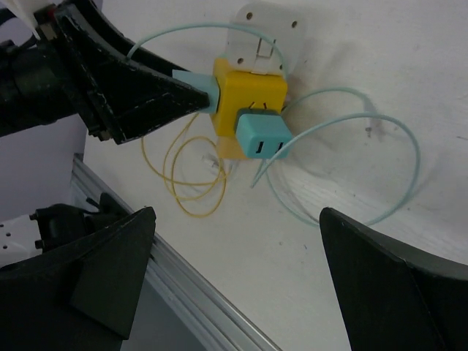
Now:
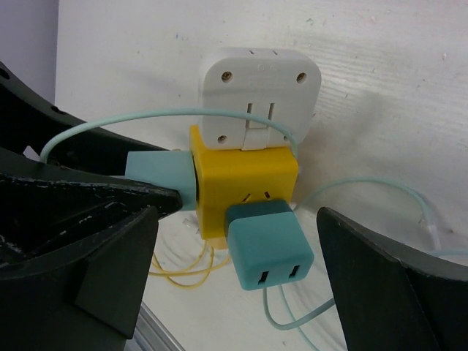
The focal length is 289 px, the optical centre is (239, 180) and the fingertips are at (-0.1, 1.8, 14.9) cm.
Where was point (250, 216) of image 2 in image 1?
[253, 113]
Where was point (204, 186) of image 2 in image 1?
[224, 88]
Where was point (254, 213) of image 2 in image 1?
[256, 113]
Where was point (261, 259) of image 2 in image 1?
[259, 134]
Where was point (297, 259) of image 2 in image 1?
[281, 139]
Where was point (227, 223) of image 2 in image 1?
[237, 120]
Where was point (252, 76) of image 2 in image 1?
[265, 18]
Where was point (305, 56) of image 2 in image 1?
[299, 11]
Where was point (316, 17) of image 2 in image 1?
out of view
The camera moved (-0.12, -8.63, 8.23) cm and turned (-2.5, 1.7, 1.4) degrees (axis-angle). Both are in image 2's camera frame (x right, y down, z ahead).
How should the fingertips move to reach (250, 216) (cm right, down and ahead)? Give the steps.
In image 1: (253, 113)
Lens distortion: small
Without the rotation = (253, 113) rotated by (2.5, -1.7, -1.4) degrees = (243, 99)
Disparity in y = 99 − 216 = -117 px
Pixels from centre = 99 − 180 = -81 px
Depth = (focal length × move down − pixels from centre × move ahead) ÷ disparity = (289 × (-8.63) − (-81) × 8.23) ÷ (-117) = (-2494.07 − (-666.63)) ÷ (-117) = -1827.44 ÷ (-117) = 15.6 cm
Right of the camera = (x − centre x) × depth ÷ focal length = (250 − 239) × 15.6 ÷ 289 = 0.6 cm
Down from the camera = (y − centre y) × depth ÷ focal length = (216 − 180) × 15.6 ÷ 289 = 1.9 cm
From the fingertips = (right, down, depth) − fingertips = (0.6, 1.9, 15.6) − (-0.1, 1.8, 14.9) = (0.7, 0.1, 0.7) cm
If I closed now, would that point be between the fingertips? yes
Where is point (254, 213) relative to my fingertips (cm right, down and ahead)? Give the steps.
In image 1: (256, 113)
Lens distortion: small
Without the rotation = (256, 113) rotated by (2.5, -1.7, -1.4) degrees = (246, 99)
Disparity in y = 99 − 213 = -114 px
Pixels from centre = 99 − 180 = -81 px
Depth = (focal length × move down − pixels from centre × move ahead) ÷ disparity = (289 × (-8.63) − (-81) × 8.23) ÷ (-114) = (-2494.07 − (-666.63)) ÷ (-114) = -1827.44 ÷ (-114) = 16.0 cm
Right of the camera = (x − centre x) × depth ÷ focal length = (254 − 239) × 16.0 ÷ 289 = 0.8 cm
Down from the camera = (y − centre y) × depth ÷ focal length = (213 − 180) × 16.0 ÷ 289 = 1.8 cm
From the fingertips = (right, down, depth) − fingertips = (0.8, 1.8, 16.0) − (-0.1, 1.8, 14.9) = (0.9, 0.0, 1.1) cm
If I closed now, would that point be between the fingertips? maybe
